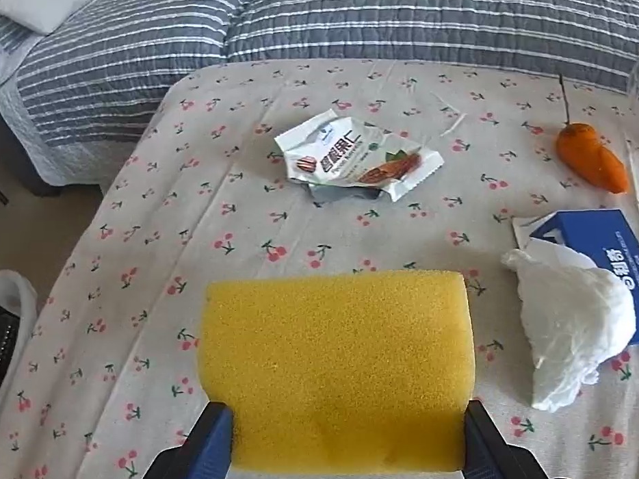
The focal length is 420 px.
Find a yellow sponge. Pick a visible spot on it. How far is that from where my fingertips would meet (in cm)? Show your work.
Where the fingertips would meet: pixel (349, 417), depth ≈ 12.9 cm
Yellow sponge: pixel (336, 368), depth ≈ 11.3 cm
Ahead = object depth − fingertip depth = 11.3 − 12.9 = -1.6 cm
Right of the fingertips ≈ -0.4 cm
Down from the fingertips ≈ -1.9 cm
Total distance = √(ahead² + right² + down²) = √((-1.6)² + (-0.4)² + (-1.9)²) = 2.5 cm
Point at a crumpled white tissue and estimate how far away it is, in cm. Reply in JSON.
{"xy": [576, 326], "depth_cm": 16.4}
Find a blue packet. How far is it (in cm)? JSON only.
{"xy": [617, 258], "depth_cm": 19.7}
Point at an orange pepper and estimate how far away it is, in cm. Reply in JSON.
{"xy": [593, 155], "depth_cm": 23.9}
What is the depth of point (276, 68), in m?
0.363
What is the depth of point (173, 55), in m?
0.413
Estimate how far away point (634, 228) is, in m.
0.225
